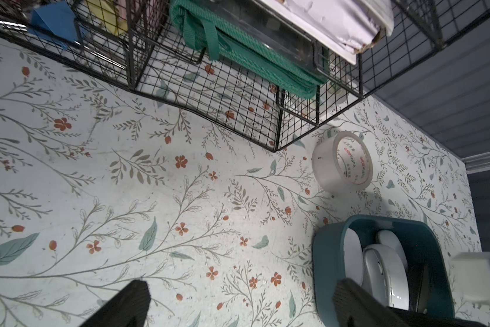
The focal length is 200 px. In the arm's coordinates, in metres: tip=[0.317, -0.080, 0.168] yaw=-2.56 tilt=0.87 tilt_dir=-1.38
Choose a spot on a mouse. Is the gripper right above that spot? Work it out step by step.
Mouse: pixel (384, 275)
Going straight down, the gripper lands at: (183, 263)
Gap right in the picture: about 0.308 m
Gap up in the picture: about -0.024 m
Picture right, in the arm's axes = (cos(yaw), sin(yaw)) = (cos(-2.56), sin(-2.56)) = (-0.836, -0.549)
Picture up, in the arm's axes = (-sin(yaw), cos(yaw)) = (0.549, -0.836)
Move = gap right * picture right + gap up * picture up = 0.308 * (-0.836, -0.549) + (-0.024) * (0.549, -0.836) = (-0.271, -0.149) m
Target = tip + move = (0.317, -0.080) + (-0.271, -0.149) = (0.046, -0.229) m
Length of the move = sqrt((-0.271)^2 + (-0.149)^2) = 0.309 m
Lined up (within 0.02 m)? 0.309 >= 0.02, so no
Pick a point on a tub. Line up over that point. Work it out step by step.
Tub: pixel (323, 275)
Going straight down, the gripper lands at: (183, 263)
Gap right in the picture: about 0.183 m
Gap up in the picture: about -0.019 m
Picture right, in the arm's axes = (cos(yaw), sin(yaw)) = (cos(-2.56), sin(-2.56)) = (-0.836, -0.549)
Picture up, in the arm's axes = (-sin(yaw), cos(yaw)) = (0.549, -0.836)
Move = gap right * picture right + gap up * picture up = 0.183 * (-0.836, -0.549) + (-0.019) * (0.549, -0.836) = (-0.163, -0.085) m
Target = tip + move = (0.317, -0.080) + (-0.163, -0.085) = (0.154, -0.165) m
Length of the move = sqrt((-0.163)^2 + (-0.085)^2) = 0.184 m
Lined up to begin with (within 0.02 m)? 0.184 >= 0.02, so no
